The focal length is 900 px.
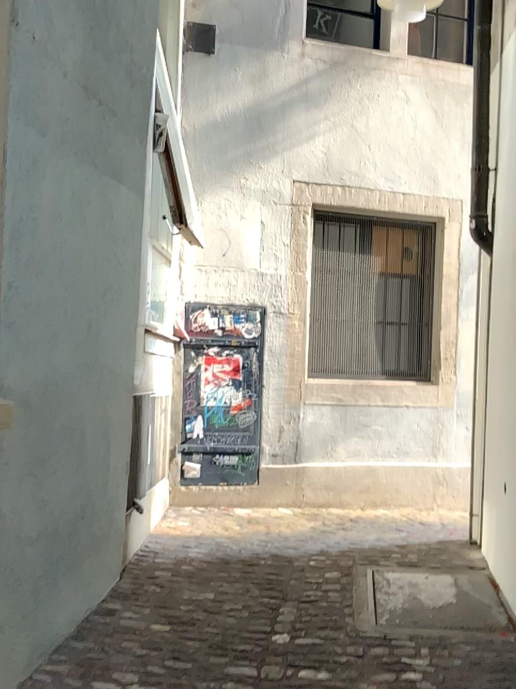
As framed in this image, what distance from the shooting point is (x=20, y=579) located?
3146 mm

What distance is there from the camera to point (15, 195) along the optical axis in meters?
2.97

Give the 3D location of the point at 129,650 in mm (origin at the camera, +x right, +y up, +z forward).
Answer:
(-509, -1213, 3544)

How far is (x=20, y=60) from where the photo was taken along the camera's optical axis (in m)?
3.00

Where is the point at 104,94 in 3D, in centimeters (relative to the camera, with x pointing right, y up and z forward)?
(-66, 107, 390)

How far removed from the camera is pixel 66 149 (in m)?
3.45

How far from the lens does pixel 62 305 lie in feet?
11.4

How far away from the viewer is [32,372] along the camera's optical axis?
318cm

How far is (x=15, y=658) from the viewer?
10.3 feet

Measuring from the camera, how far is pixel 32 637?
130 inches

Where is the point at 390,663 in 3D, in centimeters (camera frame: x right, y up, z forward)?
(52, -125, 349)

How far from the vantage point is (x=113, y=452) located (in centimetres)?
429
